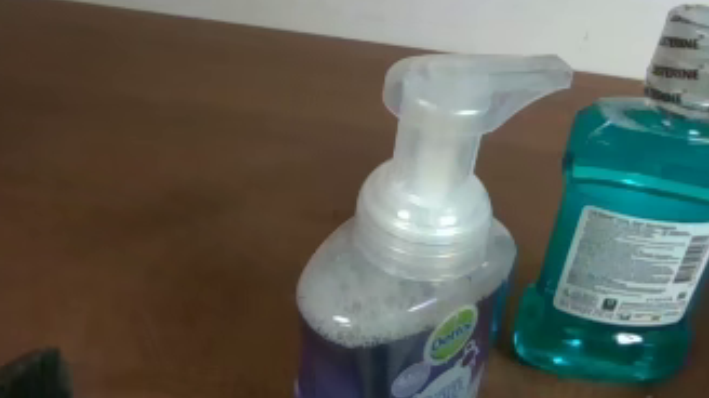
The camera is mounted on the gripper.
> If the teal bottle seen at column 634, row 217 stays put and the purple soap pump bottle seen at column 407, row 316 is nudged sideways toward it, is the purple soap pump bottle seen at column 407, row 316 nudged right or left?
Right
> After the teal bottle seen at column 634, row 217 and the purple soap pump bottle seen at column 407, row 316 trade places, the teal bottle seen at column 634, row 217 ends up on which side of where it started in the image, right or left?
Left
